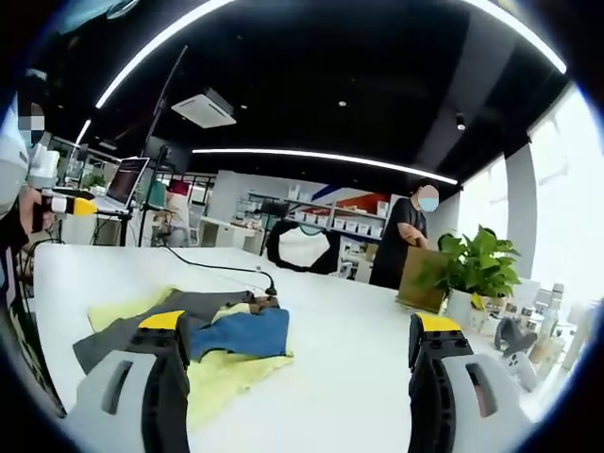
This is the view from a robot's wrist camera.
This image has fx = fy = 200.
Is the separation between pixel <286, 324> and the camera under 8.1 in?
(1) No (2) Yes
1
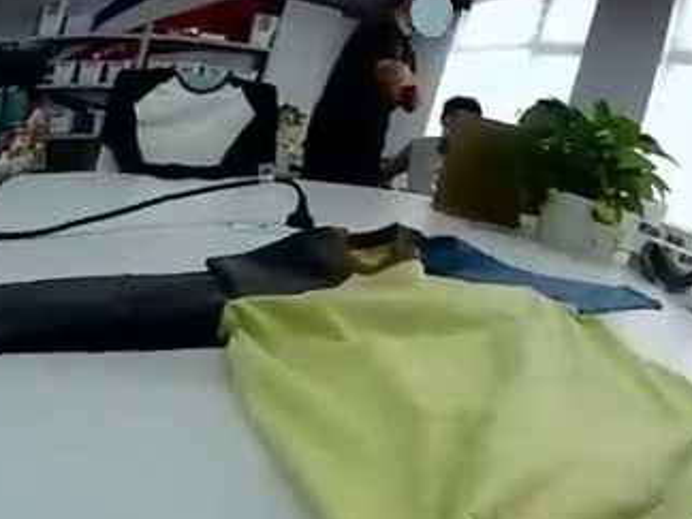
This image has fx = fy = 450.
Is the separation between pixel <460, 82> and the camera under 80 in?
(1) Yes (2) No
2
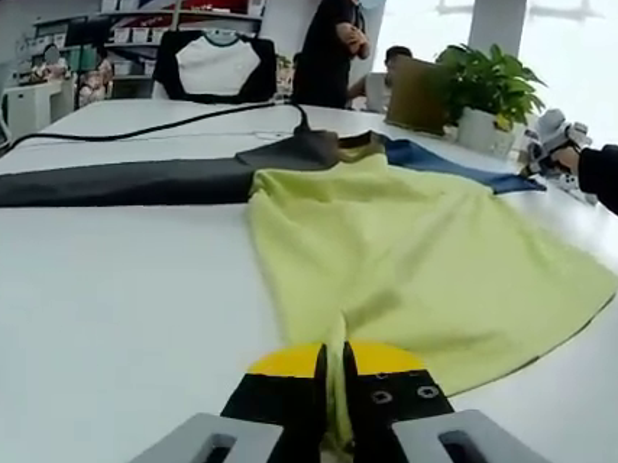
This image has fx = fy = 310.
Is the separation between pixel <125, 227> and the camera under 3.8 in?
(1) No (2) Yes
1
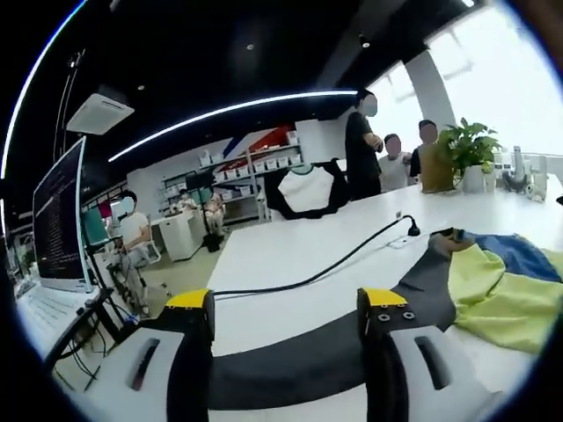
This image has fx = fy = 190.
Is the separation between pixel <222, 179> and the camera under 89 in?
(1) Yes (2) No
2
